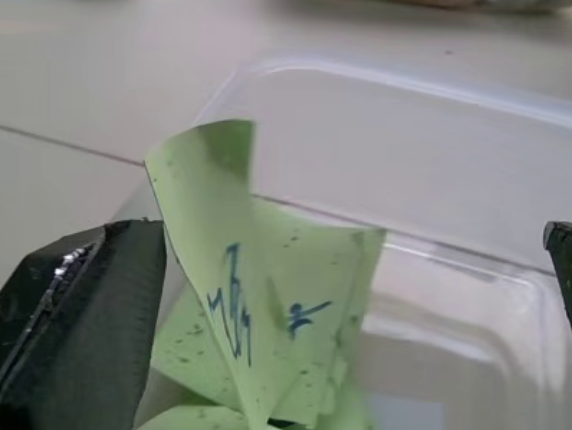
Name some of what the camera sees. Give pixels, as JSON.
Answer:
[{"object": "green note", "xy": [243, 298]}, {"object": "clear box", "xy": [482, 101]}]

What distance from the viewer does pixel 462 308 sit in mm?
188

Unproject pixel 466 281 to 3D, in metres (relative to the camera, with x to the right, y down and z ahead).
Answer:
(0.063, 0.023, 0.197)

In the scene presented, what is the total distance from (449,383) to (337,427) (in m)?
0.04

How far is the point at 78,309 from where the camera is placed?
0.06 m

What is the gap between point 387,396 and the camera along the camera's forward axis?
163 mm

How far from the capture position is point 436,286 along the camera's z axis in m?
0.20

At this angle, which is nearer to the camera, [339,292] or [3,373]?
[3,373]

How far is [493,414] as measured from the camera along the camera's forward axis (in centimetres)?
16.0

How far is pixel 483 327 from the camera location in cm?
18.3

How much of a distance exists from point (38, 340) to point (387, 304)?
143 mm

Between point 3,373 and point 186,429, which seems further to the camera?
point 186,429

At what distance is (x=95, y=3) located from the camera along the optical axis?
0.37 m

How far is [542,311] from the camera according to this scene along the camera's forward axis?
7.47 inches

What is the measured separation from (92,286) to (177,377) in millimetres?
95

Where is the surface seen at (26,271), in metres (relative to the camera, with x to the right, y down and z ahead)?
(-0.032, 0.007, 0.070)

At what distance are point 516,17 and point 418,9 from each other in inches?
2.61

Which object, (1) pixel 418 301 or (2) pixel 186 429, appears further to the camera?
(1) pixel 418 301
